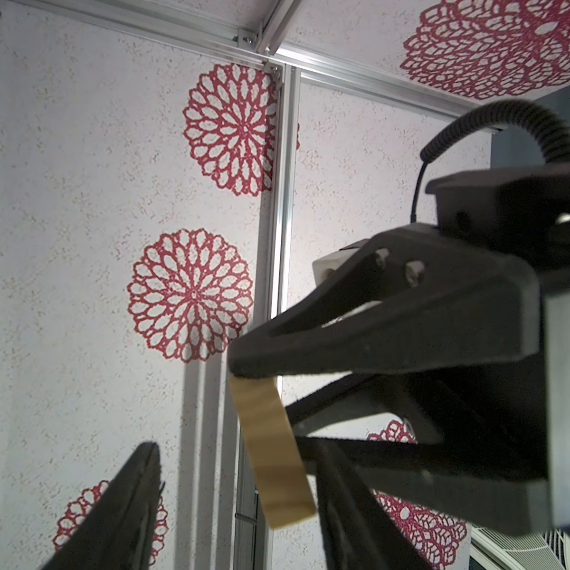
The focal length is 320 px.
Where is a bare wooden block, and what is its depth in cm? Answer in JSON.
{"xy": [287, 499], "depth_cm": 8.6}
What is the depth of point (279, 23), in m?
0.456
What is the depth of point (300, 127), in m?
0.576
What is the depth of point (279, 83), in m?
0.548
